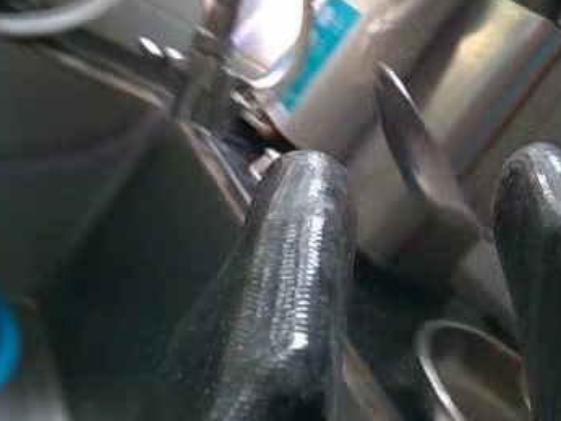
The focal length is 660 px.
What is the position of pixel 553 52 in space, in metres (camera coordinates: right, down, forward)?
(0.200, -0.115, 0.441)

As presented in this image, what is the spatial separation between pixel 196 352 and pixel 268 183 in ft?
0.11

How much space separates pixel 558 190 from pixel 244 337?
4.4cm

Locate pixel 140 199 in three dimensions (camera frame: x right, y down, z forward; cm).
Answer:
(-11.0, -1.0, 53.8)

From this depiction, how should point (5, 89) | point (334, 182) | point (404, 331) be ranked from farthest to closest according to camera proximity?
point (5, 89)
point (404, 331)
point (334, 182)

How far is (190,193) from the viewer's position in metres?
0.50

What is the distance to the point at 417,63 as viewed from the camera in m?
0.51

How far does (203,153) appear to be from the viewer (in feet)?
1.64

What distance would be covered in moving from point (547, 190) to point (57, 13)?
1.529 ft

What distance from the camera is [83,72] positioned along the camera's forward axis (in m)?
0.51

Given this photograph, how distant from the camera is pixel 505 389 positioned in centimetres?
39.7

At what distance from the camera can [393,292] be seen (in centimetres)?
47.5

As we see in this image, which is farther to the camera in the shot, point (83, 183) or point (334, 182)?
point (83, 183)

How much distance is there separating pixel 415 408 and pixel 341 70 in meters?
0.28

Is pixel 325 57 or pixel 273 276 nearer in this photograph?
pixel 273 276

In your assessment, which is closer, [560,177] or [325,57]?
[560,177]

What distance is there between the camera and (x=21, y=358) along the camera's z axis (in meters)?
0.55

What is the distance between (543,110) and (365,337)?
0.728ft

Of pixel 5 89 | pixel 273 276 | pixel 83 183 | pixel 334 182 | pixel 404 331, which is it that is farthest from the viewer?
pixel 83 183

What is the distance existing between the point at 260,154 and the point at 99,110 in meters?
0.13

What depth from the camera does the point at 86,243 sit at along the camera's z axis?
572mm

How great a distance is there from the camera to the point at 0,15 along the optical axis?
45.5 cm

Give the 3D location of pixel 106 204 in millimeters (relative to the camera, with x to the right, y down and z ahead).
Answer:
(-144, -6, 569)
